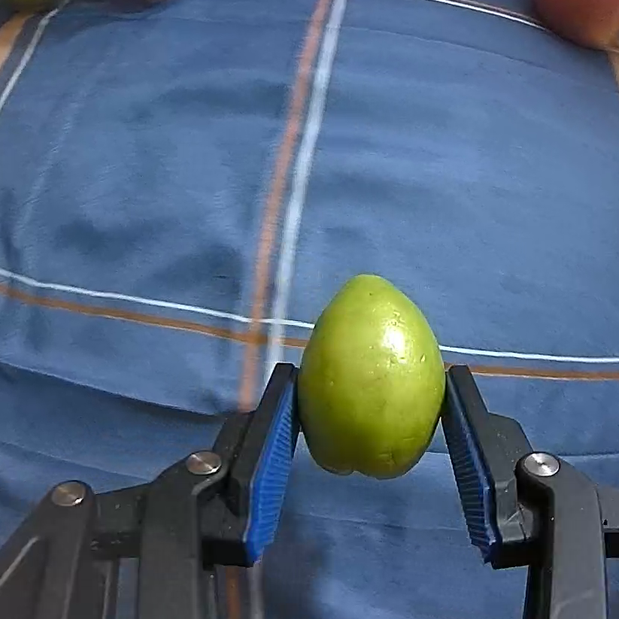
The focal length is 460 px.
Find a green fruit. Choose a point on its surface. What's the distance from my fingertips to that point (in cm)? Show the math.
Where the fingertips would meet: pixel (364, 373), depth ≈ 13.1 cm
Green fruit: pixel (372, 374), depth ≈ 10.0 cm
Ahead = object depth - fingertip depth = 10.0 - 13.1 = -3.1 cm
Right of the fingertips ≈ 0.2 cm
Down from the fingertips ≈ -0.8 cm
Distance = √(ahead² + right² + down²) = √((-3.1)² + 0.2² + (-0.8)²) = 3.2 cm
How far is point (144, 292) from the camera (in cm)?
18.0
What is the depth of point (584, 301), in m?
0.20
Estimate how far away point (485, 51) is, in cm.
25.4
